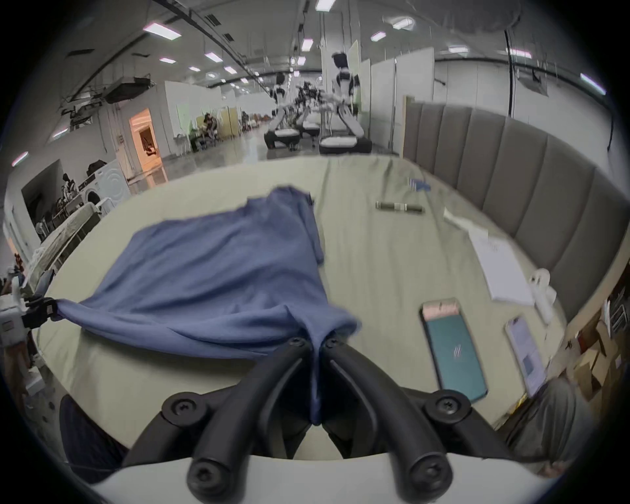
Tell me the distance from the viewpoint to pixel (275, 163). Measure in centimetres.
The camera is 86.0 cm from pixel (275, 163).
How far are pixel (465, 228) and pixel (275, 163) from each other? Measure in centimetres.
Estimated: 85.5 cm.
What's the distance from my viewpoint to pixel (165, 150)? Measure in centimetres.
I'd estimate 469.6 cm.
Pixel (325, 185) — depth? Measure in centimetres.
It's 59.4 cm away.
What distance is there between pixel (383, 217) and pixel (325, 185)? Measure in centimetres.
It's about 24.4 cm.
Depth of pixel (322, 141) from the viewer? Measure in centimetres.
Estimated at 221.7 cm.
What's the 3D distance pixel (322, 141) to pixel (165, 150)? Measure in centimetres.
Looks like 651.1 cm.
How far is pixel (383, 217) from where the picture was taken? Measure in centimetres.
I'd say 44.0 cm.
